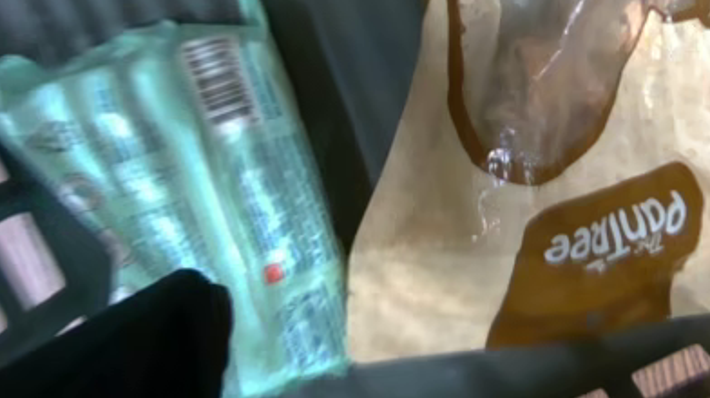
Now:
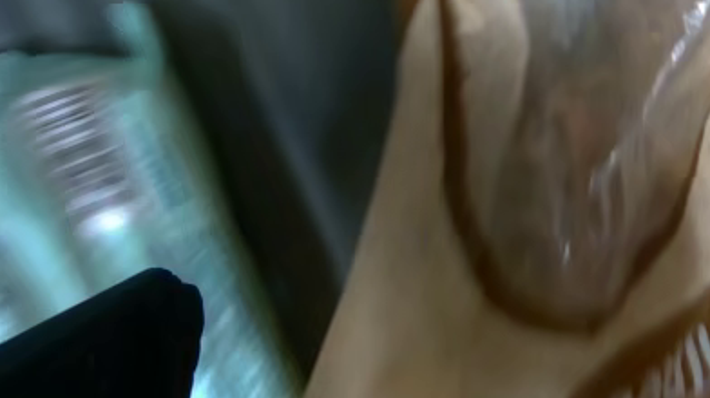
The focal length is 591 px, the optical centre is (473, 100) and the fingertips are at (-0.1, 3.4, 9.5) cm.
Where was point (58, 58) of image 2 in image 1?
[198, 25]
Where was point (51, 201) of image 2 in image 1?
[197, 111]
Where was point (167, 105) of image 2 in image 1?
[267, 55]
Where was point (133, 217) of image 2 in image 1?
[246, 125]
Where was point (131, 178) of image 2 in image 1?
[246, 99]
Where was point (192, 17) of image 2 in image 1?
[283, 0]
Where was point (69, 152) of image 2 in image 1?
[210, 80]
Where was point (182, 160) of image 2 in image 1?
[276, 89]
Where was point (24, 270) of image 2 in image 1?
[177, 157]
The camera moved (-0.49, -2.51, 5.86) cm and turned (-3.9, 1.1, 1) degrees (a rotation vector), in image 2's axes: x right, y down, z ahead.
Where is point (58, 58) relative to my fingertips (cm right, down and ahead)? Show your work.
In image 1: (198, 25)
Lens distortion: small
Without the rotation = (198, 25) rotated by (3.9, -1.1, -1) degrees = (179, -12)
Disparity in x = 179 - 58 = 121 px
Pixels from centre = 179 - 473 = -294 px
Depth = (focal length · move right - pixels from centre · move ahead) / disparity = (591 · (-0.49) - (-294) · 5.86) / 121 = (-289.59 - (-1722.84)) / 121 = 1433.25 / 121 = 11.8 cm
Right of the camera = (x - centre x) · depth / focal length = (58 - 473) · 11.8 / 591 = -8.3 cm
Down from the camera = (y - centre y) · depth / focal length = (58 - 100) · 11.8 / 591 = -0.8 cm
From the fingertips = (right, down, depth) - fingertips = (-8.3, -0.8, 11.8) - (-0.1, 3.4, 9.5) = (-8.2, -4.2, 2.3) cm
Is that point where the fingertips would close? no
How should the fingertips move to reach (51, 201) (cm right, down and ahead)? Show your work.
In image 1: (197, 111)
Lens distortion: small
Without the rotation = (197, 111) rotated by (3.9, -1.1, -1) degrees = (183, 76)
Disparity in x = 183 - 51 = 132 px
Pixels from centre = 183 - 473 = -290 px
Depth = (focal length · move right - pixels from centre · move ahead) / disparity = (591 · (-0.49) - (-290) · 5.86) / 132 = (-289.59 - (-1699.4)) / 132 = 1409.81 / 132 = 10.7 cm
Right of the camera ≈ -7.8 cm
Down from the camera ≈ 1.9 cm
From the fingertips = (right, down, depth) - fingertips = (-7.8, 1.9, 10.7) - (-0.1, 3.4, 9.5) = (-7.7, -1.5, 1.2) cm
Is that point where the fingertips would close? no
